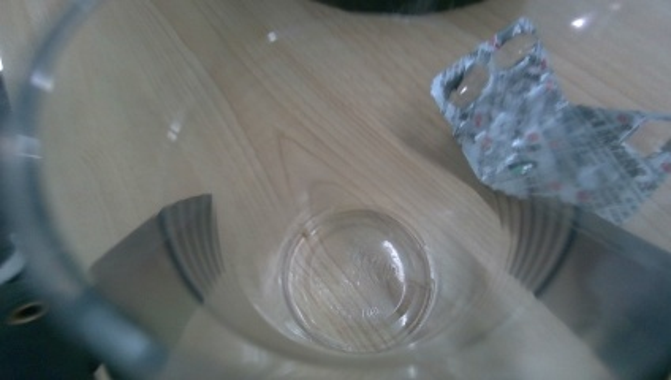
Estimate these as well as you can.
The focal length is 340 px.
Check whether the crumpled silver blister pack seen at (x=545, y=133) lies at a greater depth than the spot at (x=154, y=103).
No.
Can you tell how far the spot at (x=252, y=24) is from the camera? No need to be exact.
19 centimeters or so.
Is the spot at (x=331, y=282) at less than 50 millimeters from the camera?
No.
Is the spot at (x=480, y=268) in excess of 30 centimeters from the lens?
No.
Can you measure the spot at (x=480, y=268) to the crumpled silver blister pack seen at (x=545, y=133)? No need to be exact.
6 centimeters or so.
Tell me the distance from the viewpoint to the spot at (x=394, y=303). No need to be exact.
Depth: 11 centimeters.
